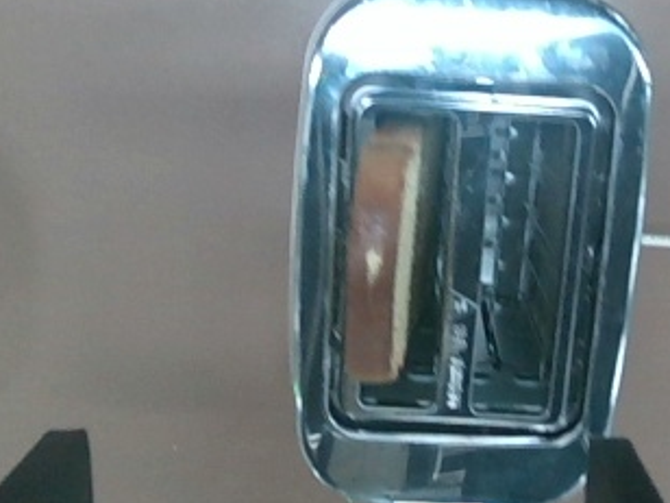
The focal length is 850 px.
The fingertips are three hundred ninety-three millimetres off the table.
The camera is five hundred forty-four millimetres above the table.
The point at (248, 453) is zero millimetres above the table.
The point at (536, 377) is one hundred sixty-seven millimetres above the table.
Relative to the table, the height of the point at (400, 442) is one hundred eighty-two millimetres.
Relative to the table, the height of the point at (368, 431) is one hundred eighty-one millimetres.
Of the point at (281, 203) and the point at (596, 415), the point at (281, 203) is lower.
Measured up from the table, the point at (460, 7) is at one hundred eighty-three millimetres.
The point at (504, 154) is one hundred seventy-nine millimetres above the table.
